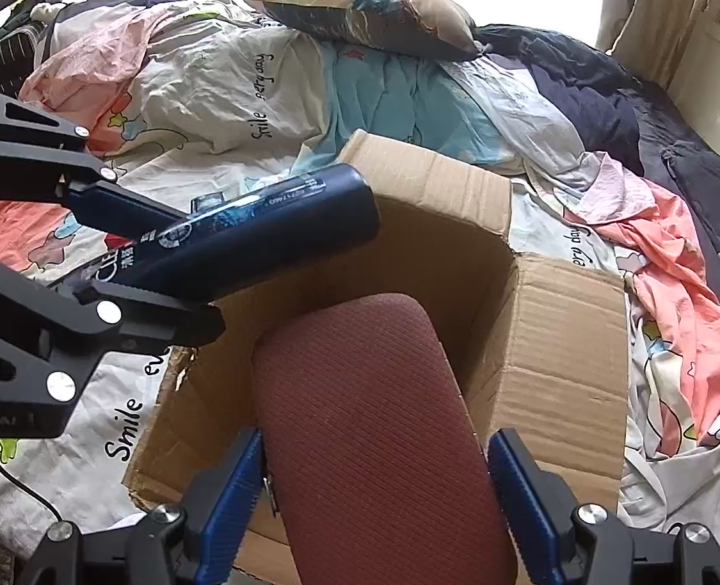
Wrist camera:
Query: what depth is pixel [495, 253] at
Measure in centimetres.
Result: 28 cm.
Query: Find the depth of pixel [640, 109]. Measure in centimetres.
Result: 88 cm.
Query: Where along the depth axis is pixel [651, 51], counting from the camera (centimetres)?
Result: 90 cm.
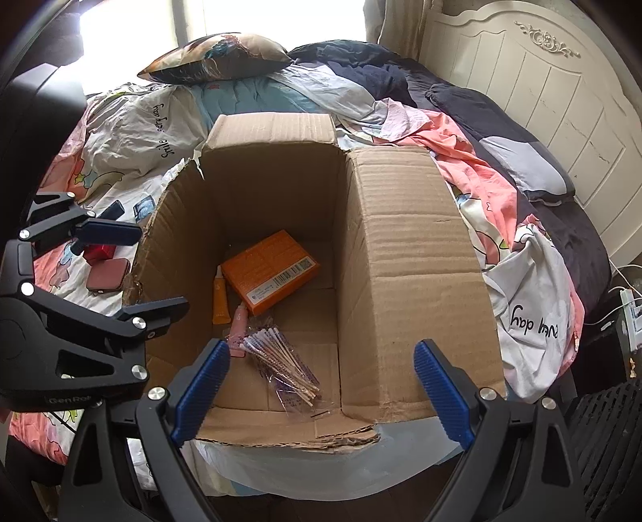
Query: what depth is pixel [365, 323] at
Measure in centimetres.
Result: 15 cm.
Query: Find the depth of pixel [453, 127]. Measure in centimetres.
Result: 50 cm.
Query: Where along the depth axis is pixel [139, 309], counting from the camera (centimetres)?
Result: 10 cm.
